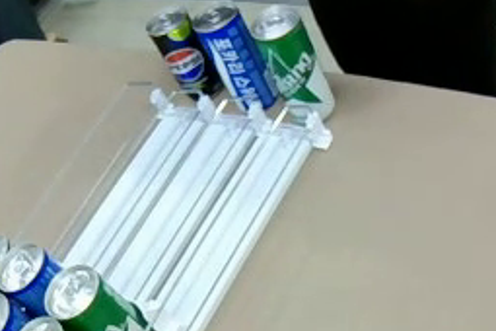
Question: To push the green can located at [283, 37] toward the black can located at [170, 28], should I put my hand on the right or left side of the green can located at [283, 37], as seen from the camera?
Answer: right

Question: If this photo were flipped top-to-bottom, on which side of centre would the black can located at [170, 28] be: right or left?
Answer: left

